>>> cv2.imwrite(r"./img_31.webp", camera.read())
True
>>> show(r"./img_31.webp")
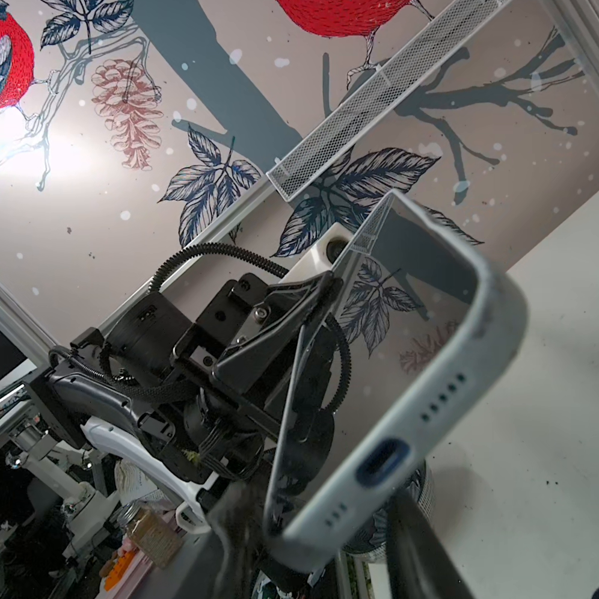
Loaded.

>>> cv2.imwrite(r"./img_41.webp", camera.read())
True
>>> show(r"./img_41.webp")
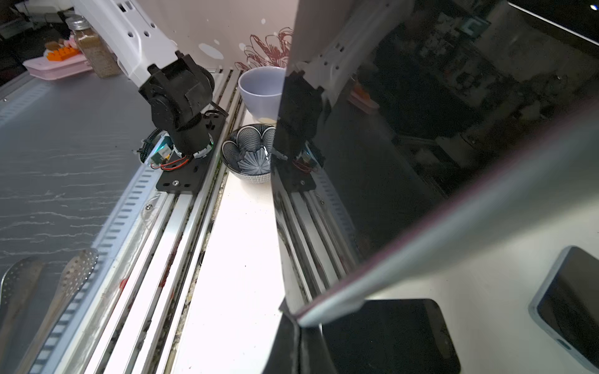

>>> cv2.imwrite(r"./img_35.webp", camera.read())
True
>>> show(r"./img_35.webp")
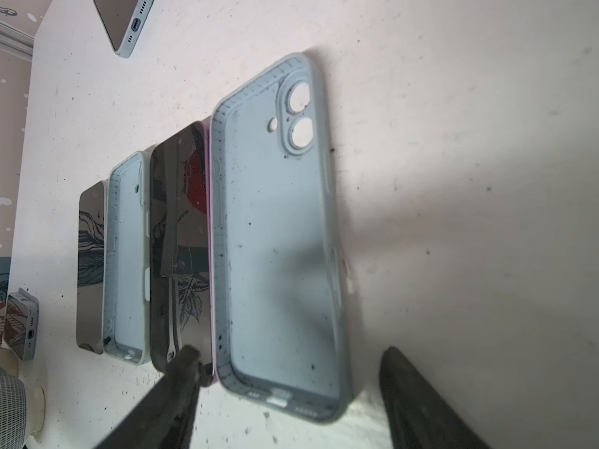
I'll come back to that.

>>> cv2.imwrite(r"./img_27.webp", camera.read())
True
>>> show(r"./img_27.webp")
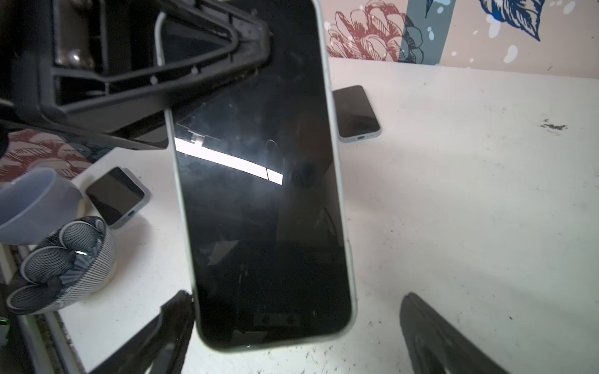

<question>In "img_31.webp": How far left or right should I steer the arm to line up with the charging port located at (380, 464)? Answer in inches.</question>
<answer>The side offset from the fingertips to the charging port located at (380, 464) works out to 0.5 inches right.</answer>
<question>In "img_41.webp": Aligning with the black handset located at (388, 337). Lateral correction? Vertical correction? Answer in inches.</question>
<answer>Getting the TCP in line with the black handset located at (388, 337) takes 4.1 inches right and 6.6 inches down.</answer>
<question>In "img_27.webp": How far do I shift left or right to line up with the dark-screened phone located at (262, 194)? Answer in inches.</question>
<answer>For the fingers to line up with the dark-screened phone located at (262, 194), the hand should shift 0.6 inches left.</answer>
